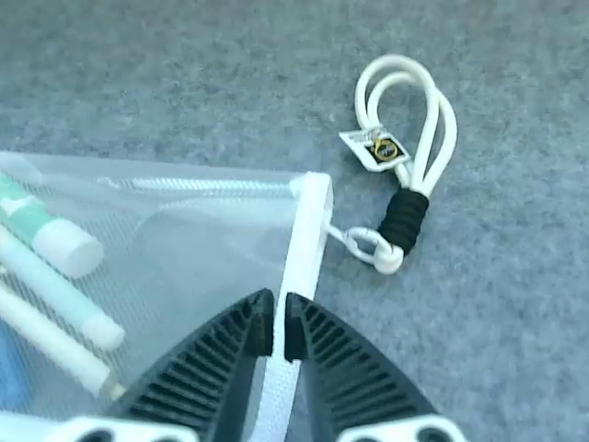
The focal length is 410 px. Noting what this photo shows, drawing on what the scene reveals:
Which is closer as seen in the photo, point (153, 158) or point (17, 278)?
point (17, 278)

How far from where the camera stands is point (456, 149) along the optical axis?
0.699ft

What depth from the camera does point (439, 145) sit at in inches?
8.47

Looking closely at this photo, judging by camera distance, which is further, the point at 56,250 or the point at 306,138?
the point at 306,138

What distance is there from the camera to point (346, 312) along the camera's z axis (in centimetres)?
17.5

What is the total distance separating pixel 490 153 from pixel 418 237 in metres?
0.06

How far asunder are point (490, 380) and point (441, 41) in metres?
0.20

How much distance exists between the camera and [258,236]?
19.5 centimetres

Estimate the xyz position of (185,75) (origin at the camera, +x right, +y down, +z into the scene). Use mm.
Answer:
(-75, -91, 260)

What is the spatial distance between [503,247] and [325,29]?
0.590 ft

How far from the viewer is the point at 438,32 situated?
0.26 meters

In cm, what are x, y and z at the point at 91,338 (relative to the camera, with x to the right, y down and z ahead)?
(-8.7, 4.8, 16.9)

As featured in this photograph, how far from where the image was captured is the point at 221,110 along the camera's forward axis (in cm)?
24.1

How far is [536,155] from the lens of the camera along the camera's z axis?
0.21m

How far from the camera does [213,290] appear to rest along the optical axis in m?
0.18

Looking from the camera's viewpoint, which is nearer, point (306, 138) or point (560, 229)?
point (560, 229)

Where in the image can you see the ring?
(361, 242)

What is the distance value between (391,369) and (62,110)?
25.2cm
